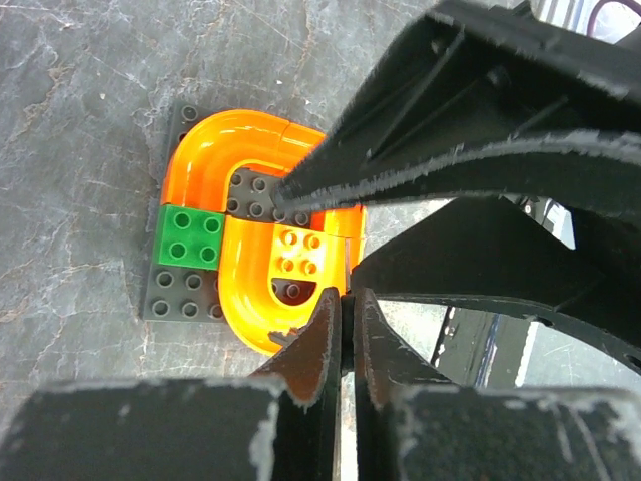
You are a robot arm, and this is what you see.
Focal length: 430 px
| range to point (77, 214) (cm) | 24 |
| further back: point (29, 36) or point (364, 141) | point (29, 36) |
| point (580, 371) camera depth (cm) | 48 |
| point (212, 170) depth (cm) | 25 |
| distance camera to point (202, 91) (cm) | 27 |
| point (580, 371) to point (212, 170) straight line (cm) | 47 |
